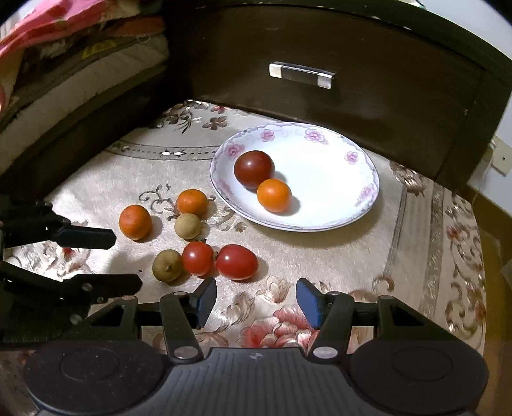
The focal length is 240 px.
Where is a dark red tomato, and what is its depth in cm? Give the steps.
Position in the image: (237, 263)
Endpoints: (218, 253), (255, 272)
Size in the image = sqrt((255 - 218)^2 + (272 - 253)^2) = 42 px
Physical size ≈ 3.4 cm
Distance = focal length * physical size / size in the image = 240 * 3.4 / 42 = 19.4 cm
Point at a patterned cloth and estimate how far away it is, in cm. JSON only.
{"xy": [415, 249], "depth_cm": 20.8}
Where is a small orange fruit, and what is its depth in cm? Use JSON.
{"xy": [134, 218], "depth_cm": 20.6}
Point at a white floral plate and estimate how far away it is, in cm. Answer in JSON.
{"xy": [331, 178], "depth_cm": 26.4}
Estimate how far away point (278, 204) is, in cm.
21.8
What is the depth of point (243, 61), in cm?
30.1
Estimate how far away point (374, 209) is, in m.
0.242
